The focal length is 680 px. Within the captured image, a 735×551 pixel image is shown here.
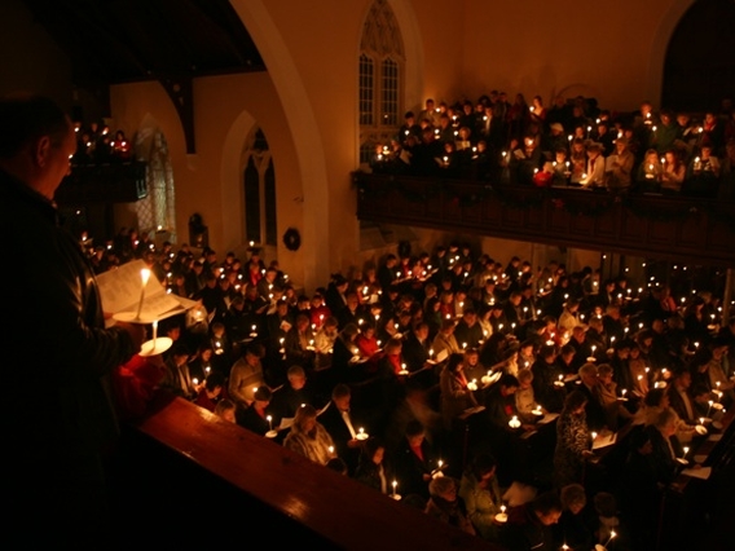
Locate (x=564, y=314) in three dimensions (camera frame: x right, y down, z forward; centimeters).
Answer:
(345, 69, 1176)

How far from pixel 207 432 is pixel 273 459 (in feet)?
1.00

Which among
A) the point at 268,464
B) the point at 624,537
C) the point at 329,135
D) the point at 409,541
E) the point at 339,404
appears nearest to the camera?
the point at 409,541

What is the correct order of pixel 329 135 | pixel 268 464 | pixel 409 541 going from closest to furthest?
pixel 409 541 < pixel 268 464 < pixel 329 135

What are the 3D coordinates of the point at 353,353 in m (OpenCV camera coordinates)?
(-0.21, 1.22, 10.58)

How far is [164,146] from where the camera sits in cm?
2222

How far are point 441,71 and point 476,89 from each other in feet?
4.40

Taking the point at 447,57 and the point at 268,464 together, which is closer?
the point at 268,464

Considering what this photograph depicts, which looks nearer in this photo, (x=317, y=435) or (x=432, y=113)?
(x=317, y=435)

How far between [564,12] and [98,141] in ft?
44.8

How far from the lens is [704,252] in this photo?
11.6 meters

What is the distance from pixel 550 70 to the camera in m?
18.3

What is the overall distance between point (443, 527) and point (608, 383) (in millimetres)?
7501

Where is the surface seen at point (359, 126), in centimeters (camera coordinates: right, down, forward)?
(-21, -371, 1682)

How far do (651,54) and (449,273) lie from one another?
7522 mm

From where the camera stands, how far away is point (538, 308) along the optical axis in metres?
13.9

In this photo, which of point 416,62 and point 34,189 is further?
point 416,62

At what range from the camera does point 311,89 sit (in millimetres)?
15274

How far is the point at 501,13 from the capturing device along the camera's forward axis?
19.0 m

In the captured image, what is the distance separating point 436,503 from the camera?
599 centimetres

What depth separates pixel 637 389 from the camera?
31.0 feet

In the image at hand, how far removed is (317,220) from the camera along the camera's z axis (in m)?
16.1

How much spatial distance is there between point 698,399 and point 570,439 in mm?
2335
